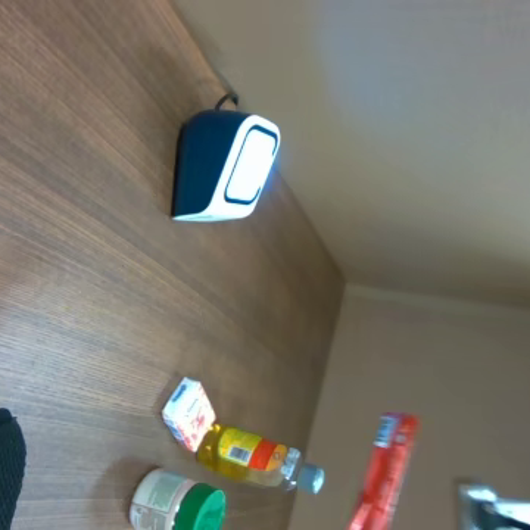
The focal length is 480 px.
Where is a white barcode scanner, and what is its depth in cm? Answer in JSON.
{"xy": [228, 139], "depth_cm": 46.3}
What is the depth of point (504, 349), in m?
0.992
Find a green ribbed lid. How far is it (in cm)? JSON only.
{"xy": [202, 508], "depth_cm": 48.7}
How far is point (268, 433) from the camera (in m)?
0.827
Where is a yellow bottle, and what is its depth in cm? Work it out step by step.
Location: (255, 461)
Endpoints: (255, 484), (268, 440)
Size in the image = √((268 − 255)² + (484 − 440)²) = 46 px
Physical size ≈ 5.5 cm
Depth = focal length × physical size ÷ size in the image = 480 × 5.5 ÷ 46 = 57.4 cm
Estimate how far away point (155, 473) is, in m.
0.526
